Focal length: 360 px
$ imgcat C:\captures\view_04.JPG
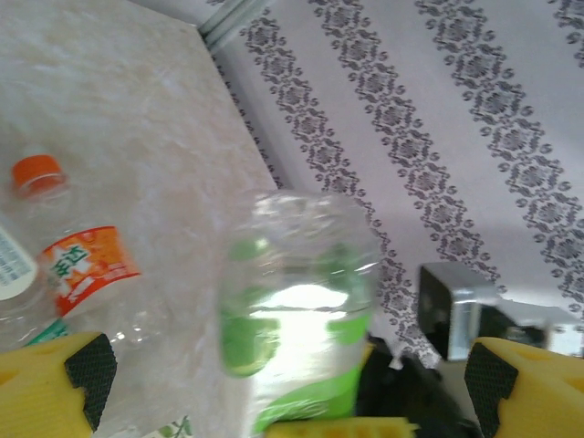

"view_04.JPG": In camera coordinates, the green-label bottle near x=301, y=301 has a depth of 12 centimetres.
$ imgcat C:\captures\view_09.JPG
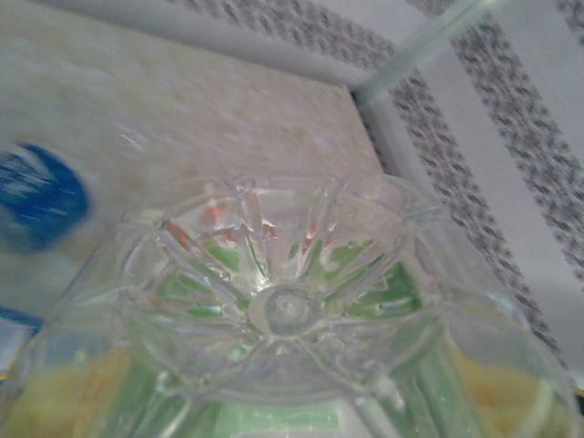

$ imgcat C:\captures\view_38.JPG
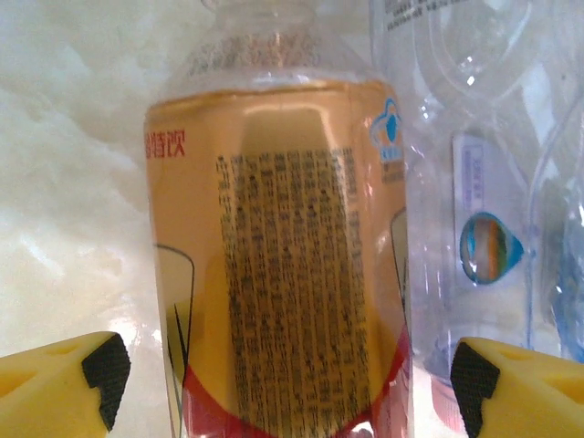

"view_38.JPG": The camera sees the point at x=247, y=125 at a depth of 7 centimetres.
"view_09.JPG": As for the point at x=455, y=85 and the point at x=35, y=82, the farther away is the point at x=455, y=85.
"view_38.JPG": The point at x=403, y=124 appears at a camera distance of 13 centimetres.
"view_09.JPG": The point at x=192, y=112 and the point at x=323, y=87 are 30 centimetres apart.
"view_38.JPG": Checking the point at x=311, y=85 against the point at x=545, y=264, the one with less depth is the point at x=311, y=85.
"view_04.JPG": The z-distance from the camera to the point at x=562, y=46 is 47 centimetres.
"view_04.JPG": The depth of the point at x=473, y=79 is 52 centimetres.
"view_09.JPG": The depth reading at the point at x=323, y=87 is 62 centimetres.
